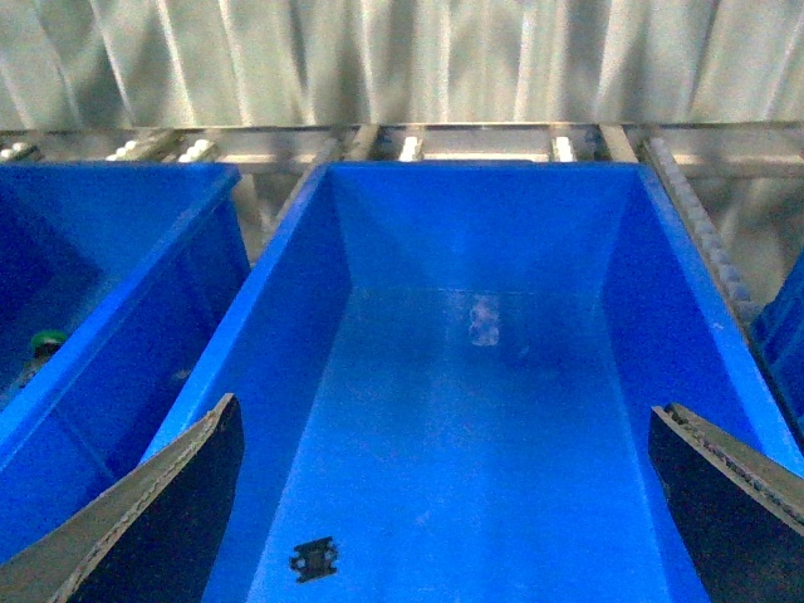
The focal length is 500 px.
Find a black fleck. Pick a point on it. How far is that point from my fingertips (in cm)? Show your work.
Where the fingertips would meet: at (441, 420), depth ~ 10.0 cm
Black fleck: at (315, 555), depth ~ 39.4 cm
Ahead = object depth - fingertip depth = 39.4 - 10.0 = 29.4 cm
Right of the fingertips ~ -7.7 cm
Down from the fingertips ~ 17.4 cm
Total distance = sqrt(ahead**2 + right**2 + down**2) = sqrt(29.4**2 + (-7.7)**2 + 17.4**2) = 35.0 cm
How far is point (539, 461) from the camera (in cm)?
45.9
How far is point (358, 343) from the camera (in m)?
0.599
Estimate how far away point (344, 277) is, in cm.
64.9
